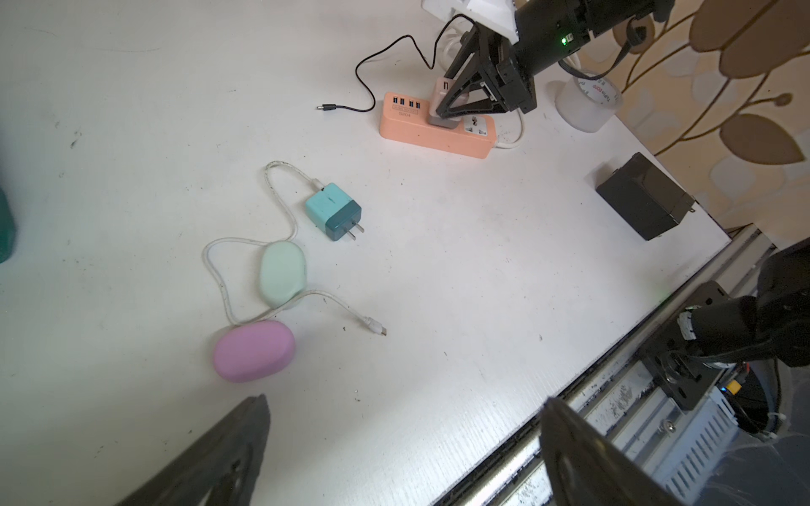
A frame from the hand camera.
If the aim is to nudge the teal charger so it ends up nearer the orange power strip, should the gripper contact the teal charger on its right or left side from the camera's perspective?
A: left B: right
A
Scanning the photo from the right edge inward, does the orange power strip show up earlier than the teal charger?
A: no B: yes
B
